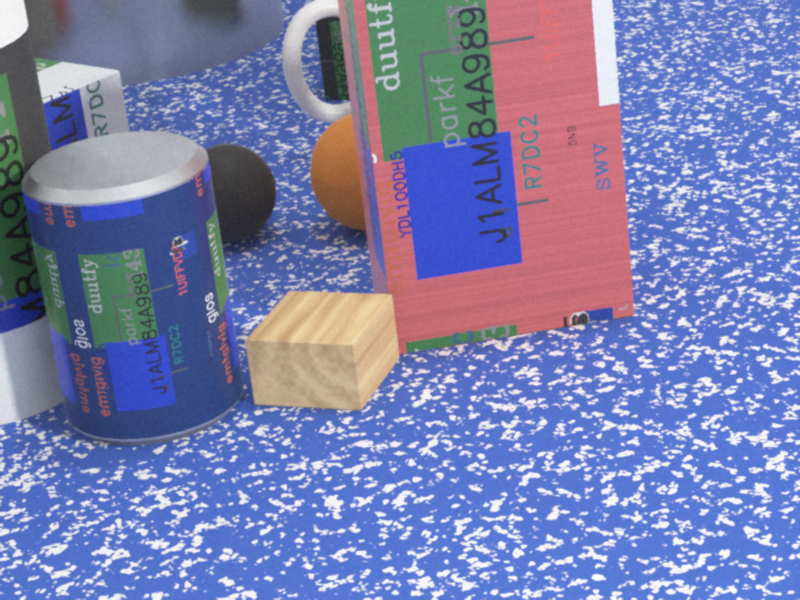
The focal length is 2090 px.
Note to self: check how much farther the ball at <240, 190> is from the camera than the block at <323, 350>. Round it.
Something like 7 inches.

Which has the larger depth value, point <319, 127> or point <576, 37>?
Looks like point <319, 127>.

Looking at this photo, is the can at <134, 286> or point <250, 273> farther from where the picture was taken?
That's point <250, 273>.

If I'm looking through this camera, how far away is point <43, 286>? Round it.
The depth is 33 inches.

